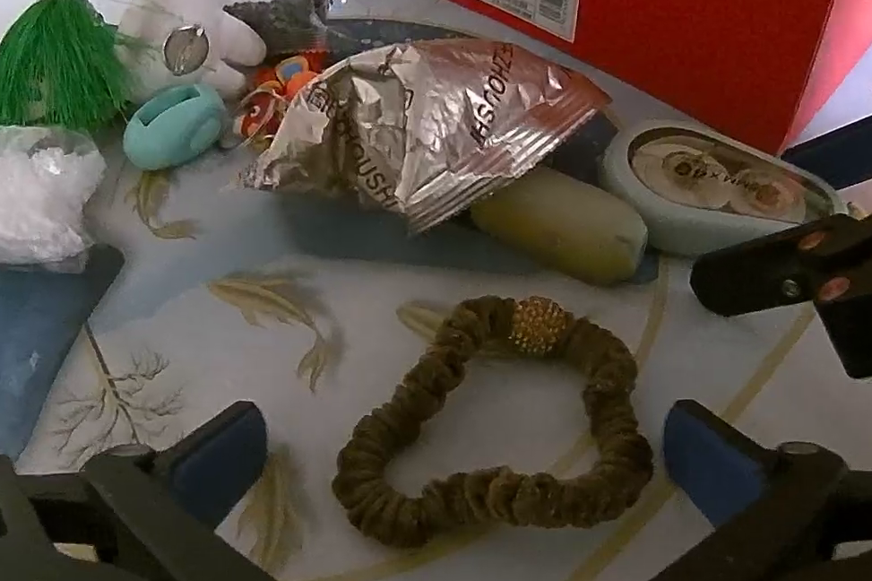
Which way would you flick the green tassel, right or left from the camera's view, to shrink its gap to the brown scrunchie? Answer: right
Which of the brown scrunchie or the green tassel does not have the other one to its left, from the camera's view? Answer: the green tassel
